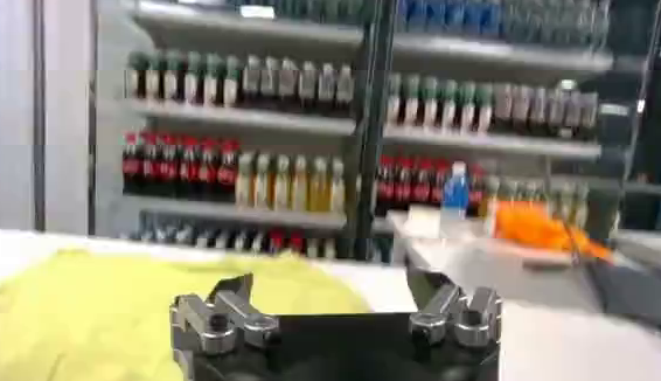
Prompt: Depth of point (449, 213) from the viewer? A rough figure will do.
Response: 1016 mm.

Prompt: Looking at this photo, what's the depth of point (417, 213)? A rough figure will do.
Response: 999 mm.

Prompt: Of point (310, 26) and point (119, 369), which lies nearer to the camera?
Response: Point (119, 369).

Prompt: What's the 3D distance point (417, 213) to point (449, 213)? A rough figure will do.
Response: 88 mm.

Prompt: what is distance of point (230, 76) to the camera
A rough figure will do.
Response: 1404 mm.

